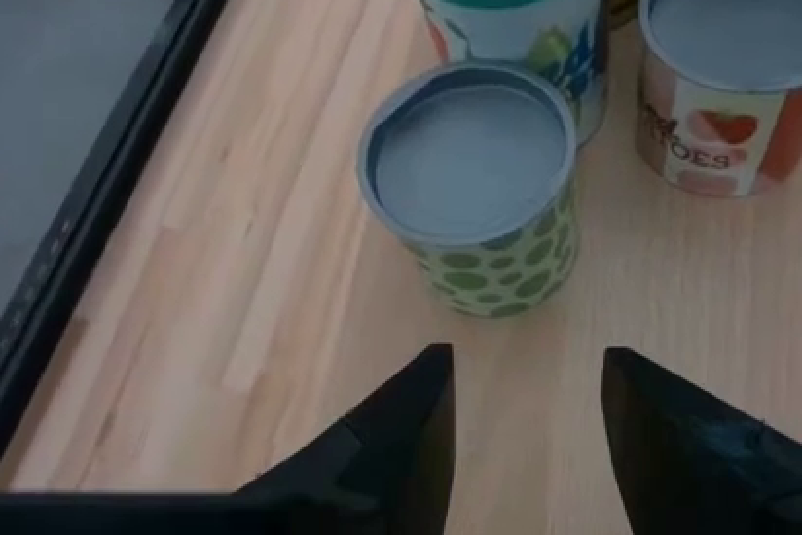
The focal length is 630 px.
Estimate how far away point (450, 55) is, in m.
0.198
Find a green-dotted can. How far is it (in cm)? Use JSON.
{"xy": [475, 191], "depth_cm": 18.2}
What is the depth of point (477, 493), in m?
0.197
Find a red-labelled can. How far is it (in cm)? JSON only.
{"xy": [742, 61], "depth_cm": 18.4}
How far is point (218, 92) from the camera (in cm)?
49.9
